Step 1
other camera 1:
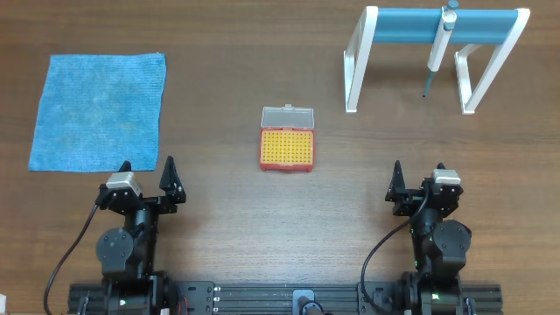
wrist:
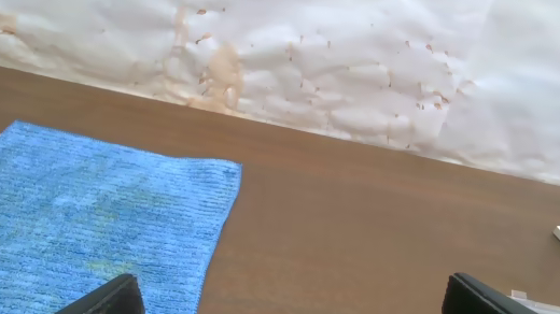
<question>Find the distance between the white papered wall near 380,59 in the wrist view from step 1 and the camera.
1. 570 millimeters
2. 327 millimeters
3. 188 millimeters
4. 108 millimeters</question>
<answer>1.</answer>
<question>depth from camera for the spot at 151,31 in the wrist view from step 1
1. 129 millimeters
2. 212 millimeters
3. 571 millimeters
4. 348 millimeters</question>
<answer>3.</answer>
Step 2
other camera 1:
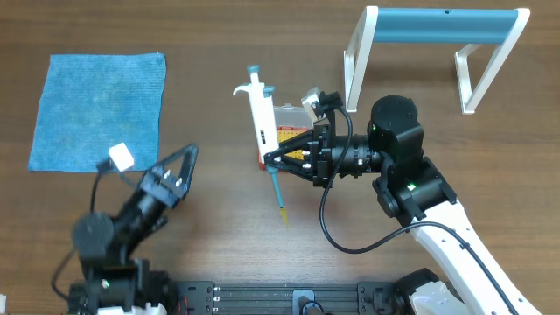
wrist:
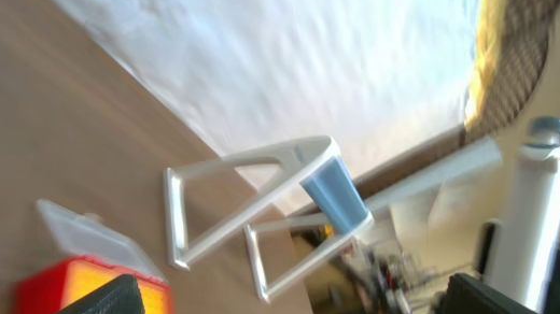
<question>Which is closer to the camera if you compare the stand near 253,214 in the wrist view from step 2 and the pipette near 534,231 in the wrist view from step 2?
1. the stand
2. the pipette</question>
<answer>2.</answer>
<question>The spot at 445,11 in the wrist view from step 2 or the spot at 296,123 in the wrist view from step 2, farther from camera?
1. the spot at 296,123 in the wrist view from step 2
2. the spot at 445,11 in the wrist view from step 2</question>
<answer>1.</answer>
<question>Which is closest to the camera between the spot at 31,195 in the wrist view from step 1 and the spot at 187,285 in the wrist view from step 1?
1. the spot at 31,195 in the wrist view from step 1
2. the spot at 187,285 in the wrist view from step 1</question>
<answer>2.</answer>
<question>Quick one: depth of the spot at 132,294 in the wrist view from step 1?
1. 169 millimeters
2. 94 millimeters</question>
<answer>2.</answer>
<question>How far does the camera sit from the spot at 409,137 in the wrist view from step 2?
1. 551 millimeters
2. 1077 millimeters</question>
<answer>2.</answer>
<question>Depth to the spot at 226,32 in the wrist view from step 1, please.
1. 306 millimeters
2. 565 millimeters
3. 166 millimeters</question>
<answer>2.</answer>
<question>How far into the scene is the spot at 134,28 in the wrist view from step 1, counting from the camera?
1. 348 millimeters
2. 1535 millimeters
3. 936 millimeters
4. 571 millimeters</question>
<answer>4.</answer>
